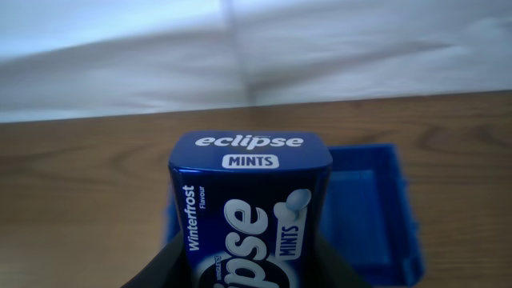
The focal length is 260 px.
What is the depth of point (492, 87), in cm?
41.7
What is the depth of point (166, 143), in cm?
47.4
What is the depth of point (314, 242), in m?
0.07
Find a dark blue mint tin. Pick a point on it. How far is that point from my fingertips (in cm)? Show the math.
Where the fingertips would meet: at (255, 227), depth ≈ 9.9 cm
Dark blue mint tin: at (250, 176), depth ≈ 5.6 cm
Ahead = object depth - fingertip depth = 5.6 - 9.9 = -4.3 cm
Right of the fingertips ≈ -0.1 cm
Down from the fingertips ≈ -2.4 cm
Distance = √(ahead² + right² + down²) = √((-4.3)² + (-0.1)² + (-2.4)²) = 4.9 cm
